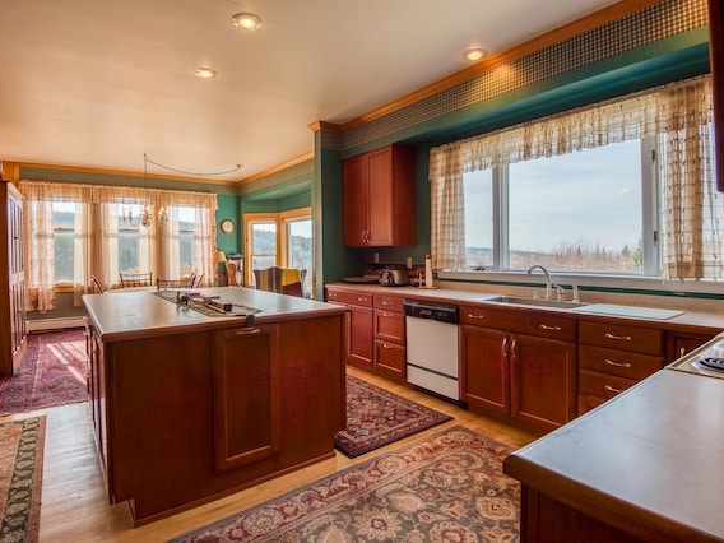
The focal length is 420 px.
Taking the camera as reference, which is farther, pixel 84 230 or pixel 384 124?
pixel 84 230

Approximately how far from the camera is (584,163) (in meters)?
3.20

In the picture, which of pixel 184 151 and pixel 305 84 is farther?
pixel 184 151

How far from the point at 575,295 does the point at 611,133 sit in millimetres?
1120

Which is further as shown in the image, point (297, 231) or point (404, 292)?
point (297, 231)

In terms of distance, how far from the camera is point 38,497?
2088 millimetres

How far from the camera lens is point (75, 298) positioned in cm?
657

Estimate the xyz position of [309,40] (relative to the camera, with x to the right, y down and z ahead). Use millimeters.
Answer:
(-359, -1560, 2837)

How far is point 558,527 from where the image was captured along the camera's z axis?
69cm

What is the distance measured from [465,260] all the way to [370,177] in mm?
1330

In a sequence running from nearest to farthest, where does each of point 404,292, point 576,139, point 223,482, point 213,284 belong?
point 223,482 < point 576,139 < point 404,292 < point 213,284

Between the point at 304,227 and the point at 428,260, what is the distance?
391 centimetres

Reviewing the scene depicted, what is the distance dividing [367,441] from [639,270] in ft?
7.02

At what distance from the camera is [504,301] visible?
3293 mm

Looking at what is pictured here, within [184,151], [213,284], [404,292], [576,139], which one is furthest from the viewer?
[213,284]

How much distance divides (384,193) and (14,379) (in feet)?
13.3

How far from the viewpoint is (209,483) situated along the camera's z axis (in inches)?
82.2

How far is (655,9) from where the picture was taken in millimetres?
2385

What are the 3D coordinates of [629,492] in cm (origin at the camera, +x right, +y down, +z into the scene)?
(38, 32, 62)

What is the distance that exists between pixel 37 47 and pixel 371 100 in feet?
8.51

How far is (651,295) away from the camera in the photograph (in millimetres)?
2816

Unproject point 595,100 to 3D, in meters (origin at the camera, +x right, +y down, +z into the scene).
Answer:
(1.62, -1.19, 3.00)

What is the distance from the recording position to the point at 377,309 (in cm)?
401
